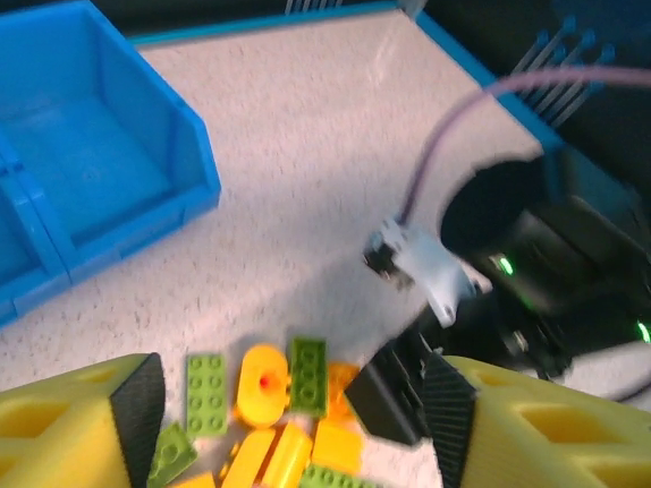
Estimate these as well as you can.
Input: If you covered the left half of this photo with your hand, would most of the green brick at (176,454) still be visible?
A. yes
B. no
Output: B.
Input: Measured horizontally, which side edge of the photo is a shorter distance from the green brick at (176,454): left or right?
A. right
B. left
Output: B.
